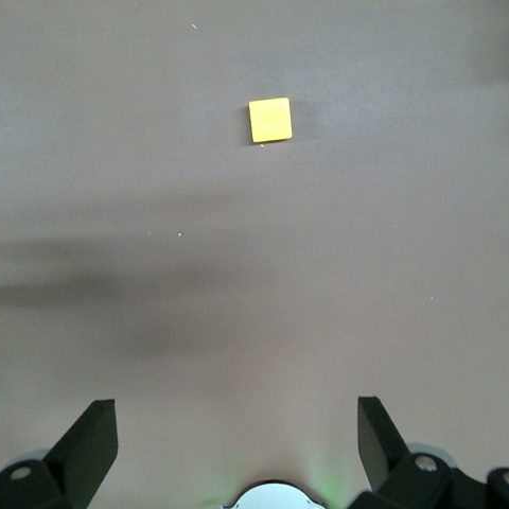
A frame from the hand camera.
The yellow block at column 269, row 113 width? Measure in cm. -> Around 4.8 centimeters, I'd say.
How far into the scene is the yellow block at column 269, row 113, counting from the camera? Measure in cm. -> Estimated at 51.0 centimeters.
